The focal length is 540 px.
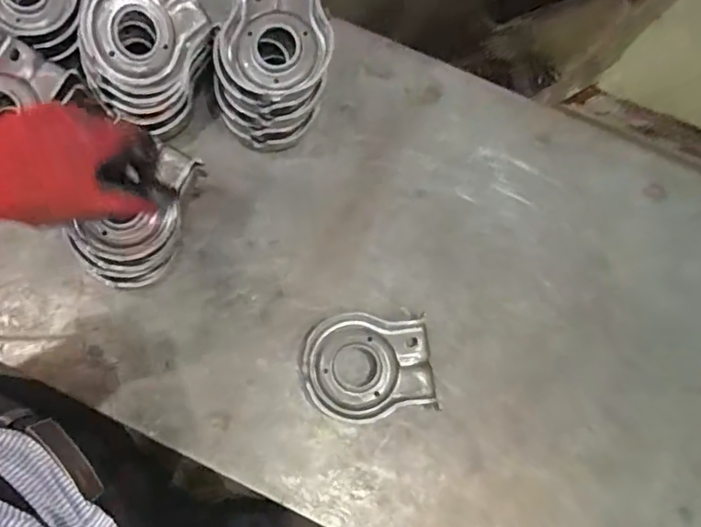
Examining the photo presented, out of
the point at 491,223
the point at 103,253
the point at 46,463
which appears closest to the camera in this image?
the point at 46,463

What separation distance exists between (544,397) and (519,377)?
3.1cm

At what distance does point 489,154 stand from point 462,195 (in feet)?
0.19

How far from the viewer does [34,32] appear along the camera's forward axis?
1.750 feet

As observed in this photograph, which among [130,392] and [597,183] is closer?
[130,392]

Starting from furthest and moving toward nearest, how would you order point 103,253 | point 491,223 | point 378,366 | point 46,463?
point 491,223, point 378,366, point 103,253, point 46,463

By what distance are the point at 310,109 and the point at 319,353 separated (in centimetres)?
24.3

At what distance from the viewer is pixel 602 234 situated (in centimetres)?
61.5

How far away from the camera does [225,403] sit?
505mm

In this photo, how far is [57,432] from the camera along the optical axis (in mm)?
361

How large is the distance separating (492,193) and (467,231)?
0.05 m

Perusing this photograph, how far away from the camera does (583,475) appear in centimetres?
56.2

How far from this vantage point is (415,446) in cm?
52.6

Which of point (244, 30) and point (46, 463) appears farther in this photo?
point (244, 30)

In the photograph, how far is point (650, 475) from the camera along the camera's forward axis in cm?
55.6

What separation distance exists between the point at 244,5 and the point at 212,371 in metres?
0.36

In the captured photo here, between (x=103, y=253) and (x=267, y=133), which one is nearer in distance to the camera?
(x=103, y=253)

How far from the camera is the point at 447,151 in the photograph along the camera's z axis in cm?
62.5

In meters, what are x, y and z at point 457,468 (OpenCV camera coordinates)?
(0.099, 0.196, 0.523)

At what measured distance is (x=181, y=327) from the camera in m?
0.52

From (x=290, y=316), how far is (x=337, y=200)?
0.444ft

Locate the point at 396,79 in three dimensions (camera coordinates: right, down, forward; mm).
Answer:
(47, -203, 638)

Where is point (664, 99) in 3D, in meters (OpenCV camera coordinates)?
(0.350, -0.182, 0.694)
